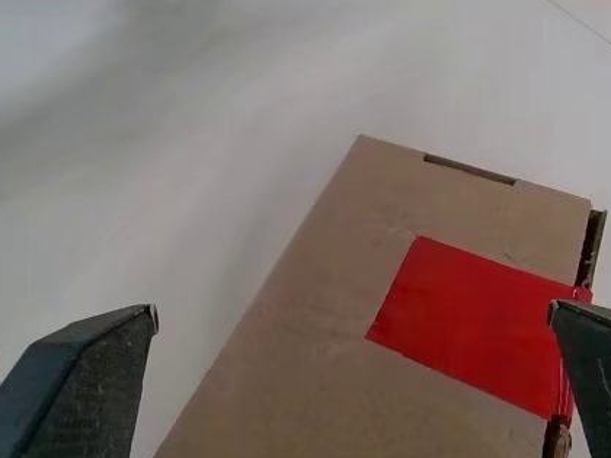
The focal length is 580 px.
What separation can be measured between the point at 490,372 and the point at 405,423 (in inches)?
1.02

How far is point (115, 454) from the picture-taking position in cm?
8.2

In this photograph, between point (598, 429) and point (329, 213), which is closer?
point (598, 429)

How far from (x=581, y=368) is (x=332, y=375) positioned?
0.07 metres

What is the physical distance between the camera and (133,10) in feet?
1.35

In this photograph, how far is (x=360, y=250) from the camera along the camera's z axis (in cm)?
17.5

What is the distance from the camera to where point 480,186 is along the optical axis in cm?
19.7

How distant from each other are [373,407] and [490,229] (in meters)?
0.07

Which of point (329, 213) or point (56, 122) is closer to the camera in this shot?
point (329, 213)

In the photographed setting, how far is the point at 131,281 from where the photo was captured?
0.26m

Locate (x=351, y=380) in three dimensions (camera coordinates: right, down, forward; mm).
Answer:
(12, 39, 145)

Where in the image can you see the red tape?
[477,319]

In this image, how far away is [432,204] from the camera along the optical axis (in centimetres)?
19.1

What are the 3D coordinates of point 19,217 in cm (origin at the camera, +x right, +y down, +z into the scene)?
(-14.0, -0.5, 28.7)

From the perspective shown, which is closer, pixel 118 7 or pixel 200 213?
pixel 200 213

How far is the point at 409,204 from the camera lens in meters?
0.19

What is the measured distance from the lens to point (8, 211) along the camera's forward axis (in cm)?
29.0

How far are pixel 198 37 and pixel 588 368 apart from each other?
1.161 ft
